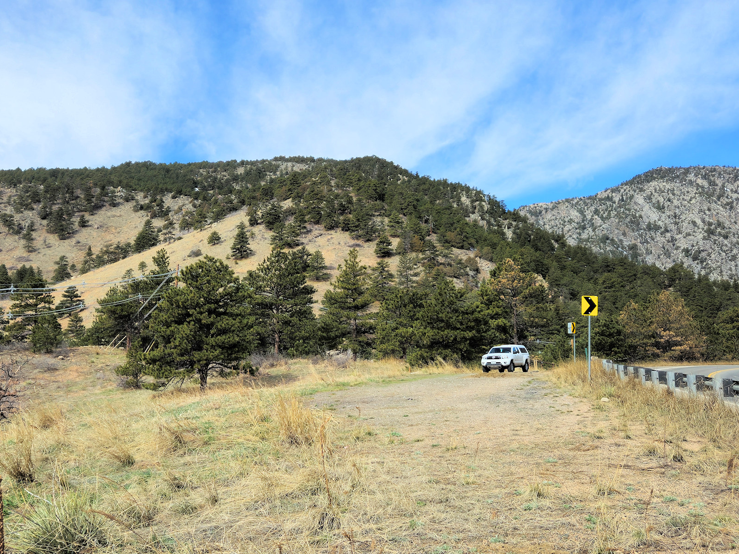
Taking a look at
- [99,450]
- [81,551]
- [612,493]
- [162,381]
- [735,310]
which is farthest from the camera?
[735,310]

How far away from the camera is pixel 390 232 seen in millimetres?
79878

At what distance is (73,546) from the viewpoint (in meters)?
3.37

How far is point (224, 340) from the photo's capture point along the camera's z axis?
66.2 ft

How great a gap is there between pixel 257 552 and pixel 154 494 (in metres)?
1.91

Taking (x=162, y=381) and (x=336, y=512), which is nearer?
(x=336, y=512)

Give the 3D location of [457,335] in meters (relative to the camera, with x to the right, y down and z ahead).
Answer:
(4.90, 3.39, 28.08)

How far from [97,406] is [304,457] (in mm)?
15677

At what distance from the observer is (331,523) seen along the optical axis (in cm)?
396

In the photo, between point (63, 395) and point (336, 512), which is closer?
point (336, 512)

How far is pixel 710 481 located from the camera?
17.3ft

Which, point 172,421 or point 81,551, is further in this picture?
point 172,421

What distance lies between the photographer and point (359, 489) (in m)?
4.71

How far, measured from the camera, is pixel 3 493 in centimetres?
498

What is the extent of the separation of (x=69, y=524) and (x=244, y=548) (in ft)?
4.51

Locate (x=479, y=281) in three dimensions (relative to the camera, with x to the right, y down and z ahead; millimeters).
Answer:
(14322, 723, 65779)

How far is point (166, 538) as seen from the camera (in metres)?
3.66

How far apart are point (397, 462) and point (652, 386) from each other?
9.02 meters

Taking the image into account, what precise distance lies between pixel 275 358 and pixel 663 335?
154 ft

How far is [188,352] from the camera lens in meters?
20.1

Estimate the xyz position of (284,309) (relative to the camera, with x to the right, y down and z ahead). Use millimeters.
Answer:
(-7385, 2778, 40270)

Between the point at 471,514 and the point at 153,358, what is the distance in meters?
18.7

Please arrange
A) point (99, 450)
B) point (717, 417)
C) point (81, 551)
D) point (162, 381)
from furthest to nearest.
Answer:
point (162, 381), point (717, 417), point (99, 450), point (81, 551)
